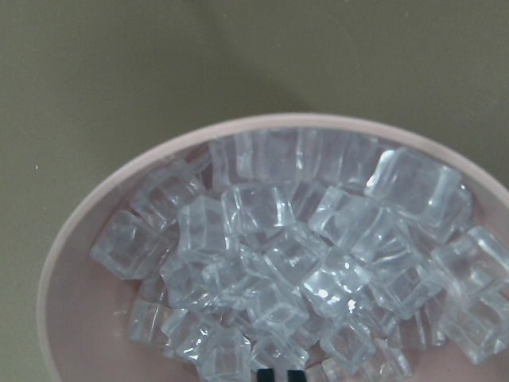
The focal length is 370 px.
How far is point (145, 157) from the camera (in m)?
0.11
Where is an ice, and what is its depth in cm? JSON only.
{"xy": [128, 247], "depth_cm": 16.5}
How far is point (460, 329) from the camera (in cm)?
17.7
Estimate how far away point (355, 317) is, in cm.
18.2
